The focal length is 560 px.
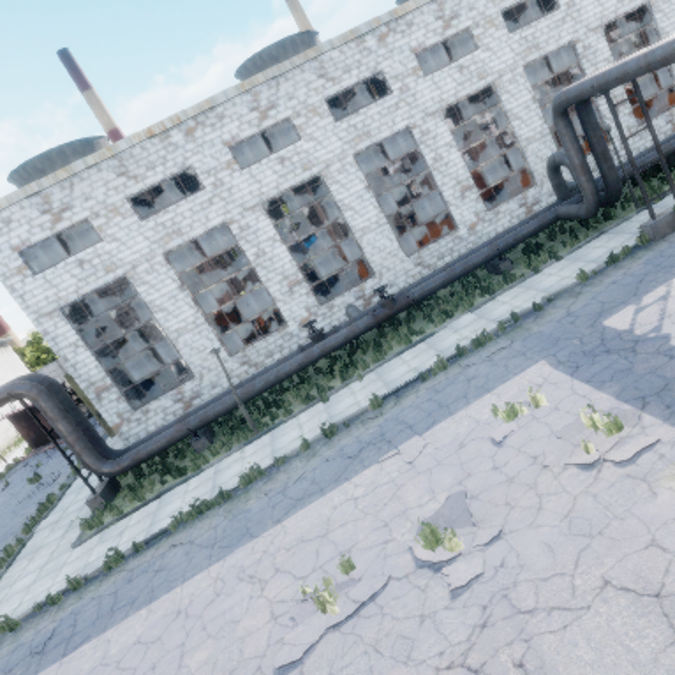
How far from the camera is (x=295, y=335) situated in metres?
25.9

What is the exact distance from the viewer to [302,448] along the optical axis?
16.4m

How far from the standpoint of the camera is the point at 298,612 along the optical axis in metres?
9.97

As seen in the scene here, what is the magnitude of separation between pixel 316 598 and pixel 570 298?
11115 mm

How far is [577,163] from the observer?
60.9 ft

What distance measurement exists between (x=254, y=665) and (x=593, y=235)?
17995 millimetres

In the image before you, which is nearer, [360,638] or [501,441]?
[360,638]

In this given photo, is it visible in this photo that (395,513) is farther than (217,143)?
No

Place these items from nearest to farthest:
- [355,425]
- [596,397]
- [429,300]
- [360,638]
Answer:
[360,638] → [596,397] → [355,425] → [429,300]

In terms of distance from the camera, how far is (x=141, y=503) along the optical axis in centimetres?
1964

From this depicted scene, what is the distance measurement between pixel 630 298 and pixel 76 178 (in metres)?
20.9

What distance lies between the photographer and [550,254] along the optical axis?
19.8 metres

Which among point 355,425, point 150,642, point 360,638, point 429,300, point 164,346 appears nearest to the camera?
point 360,638

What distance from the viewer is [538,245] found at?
72.0ft

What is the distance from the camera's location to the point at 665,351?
1073 centimetres

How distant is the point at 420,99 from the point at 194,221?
11.1 metres

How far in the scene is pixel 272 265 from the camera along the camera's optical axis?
25.2 metres

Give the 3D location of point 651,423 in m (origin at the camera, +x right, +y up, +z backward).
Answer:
(5.42, -1.50, -9.05)

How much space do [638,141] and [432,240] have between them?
37.5 ft

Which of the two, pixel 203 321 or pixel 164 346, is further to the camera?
pixel 164 346

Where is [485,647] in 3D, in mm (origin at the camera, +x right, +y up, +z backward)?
(1935, -4008, -7160)

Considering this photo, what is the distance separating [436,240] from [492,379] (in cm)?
1324

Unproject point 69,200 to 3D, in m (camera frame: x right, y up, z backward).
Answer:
(-10.23, 5.41, -23.90)
